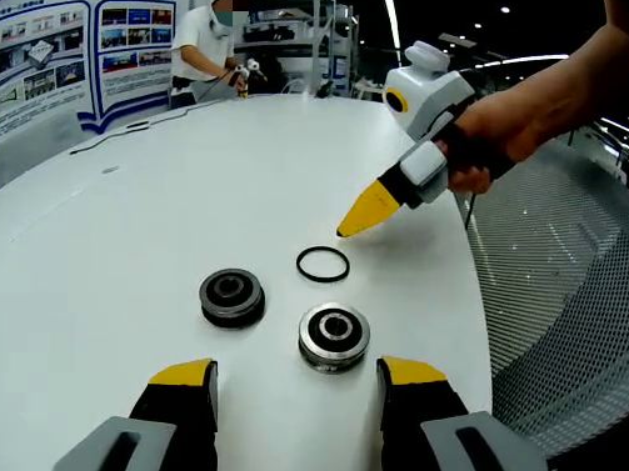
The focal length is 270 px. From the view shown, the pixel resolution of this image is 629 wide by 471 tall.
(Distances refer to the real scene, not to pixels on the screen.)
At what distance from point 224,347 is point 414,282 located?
155 mm

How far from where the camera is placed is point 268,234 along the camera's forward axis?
25.1cm

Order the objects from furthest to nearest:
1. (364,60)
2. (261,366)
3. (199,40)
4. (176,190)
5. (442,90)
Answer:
(364,60)
(199,40)
(176,190)
(442,90)
(261,366)

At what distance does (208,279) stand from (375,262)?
0.139 meters

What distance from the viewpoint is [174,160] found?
429 millimetres

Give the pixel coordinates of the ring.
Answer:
[303,264]

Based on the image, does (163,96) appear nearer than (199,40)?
No

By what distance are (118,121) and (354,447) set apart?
104.52 inches

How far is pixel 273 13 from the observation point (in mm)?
2620

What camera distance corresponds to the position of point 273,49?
222.3cm

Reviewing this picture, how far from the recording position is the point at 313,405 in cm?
12.3

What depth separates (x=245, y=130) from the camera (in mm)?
621

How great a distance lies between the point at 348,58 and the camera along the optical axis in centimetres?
300.2

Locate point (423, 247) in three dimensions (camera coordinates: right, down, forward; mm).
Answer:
(109, 12, 249)

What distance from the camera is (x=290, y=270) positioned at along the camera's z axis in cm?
21.2

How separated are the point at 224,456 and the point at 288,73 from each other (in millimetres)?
2867

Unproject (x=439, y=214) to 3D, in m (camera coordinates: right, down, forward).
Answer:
(0.160, -0.027, 0.311)

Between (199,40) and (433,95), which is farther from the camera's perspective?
(199,40)
